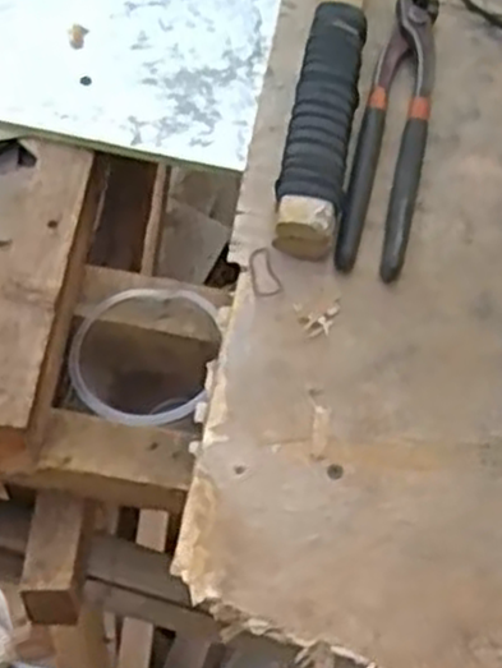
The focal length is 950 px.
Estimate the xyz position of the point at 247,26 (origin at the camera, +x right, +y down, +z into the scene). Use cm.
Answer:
(-0.3, -21.0, 63.6)

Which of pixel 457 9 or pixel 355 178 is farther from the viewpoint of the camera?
pixel 457 9

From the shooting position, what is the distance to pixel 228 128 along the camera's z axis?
58.7 centimetres

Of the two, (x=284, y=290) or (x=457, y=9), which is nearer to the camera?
(x=284, y=290)

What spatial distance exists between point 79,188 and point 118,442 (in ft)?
0.49

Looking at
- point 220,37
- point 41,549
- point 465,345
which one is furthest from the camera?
point 220,37

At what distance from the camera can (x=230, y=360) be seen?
0.49m

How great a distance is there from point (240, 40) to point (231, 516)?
33.4 cm

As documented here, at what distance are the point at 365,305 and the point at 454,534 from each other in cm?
13.2

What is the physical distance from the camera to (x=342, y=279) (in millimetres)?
521

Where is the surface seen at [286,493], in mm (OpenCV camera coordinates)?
(17, 76, 456)

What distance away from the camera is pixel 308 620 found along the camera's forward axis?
0.42 meters

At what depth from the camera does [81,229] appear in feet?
1.85

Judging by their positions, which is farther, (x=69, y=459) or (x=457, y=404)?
(x=69, y=459)

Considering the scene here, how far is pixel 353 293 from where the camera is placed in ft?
1.69

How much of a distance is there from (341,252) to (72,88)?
212 millimetres

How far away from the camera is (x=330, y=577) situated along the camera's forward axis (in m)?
0.43

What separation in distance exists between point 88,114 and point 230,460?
0.25 metres

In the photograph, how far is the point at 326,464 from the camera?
1.525 ft

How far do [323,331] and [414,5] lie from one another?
0.25 m

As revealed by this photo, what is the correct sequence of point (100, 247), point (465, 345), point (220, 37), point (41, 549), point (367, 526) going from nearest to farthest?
point (367, 526) < point (465, 345) < point (41, 549) < point (220, 37) < point (100, 247)

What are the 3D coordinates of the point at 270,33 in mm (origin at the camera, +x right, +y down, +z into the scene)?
(13, -203, 630)

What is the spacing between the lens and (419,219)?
0.54 m
